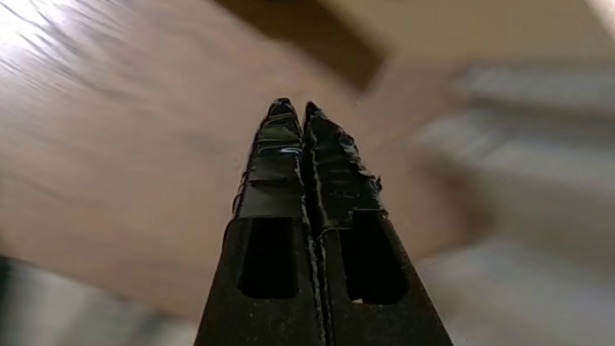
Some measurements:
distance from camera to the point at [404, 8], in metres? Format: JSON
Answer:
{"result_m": 0.577}
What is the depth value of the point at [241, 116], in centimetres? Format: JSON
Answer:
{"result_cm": 75.6}
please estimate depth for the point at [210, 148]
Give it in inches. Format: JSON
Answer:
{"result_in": 29.1}
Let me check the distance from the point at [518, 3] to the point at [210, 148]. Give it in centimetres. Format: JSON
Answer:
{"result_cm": 41.4}
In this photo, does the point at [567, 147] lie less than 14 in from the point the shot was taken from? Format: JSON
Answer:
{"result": false}
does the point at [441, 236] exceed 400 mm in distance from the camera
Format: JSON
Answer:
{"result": true}
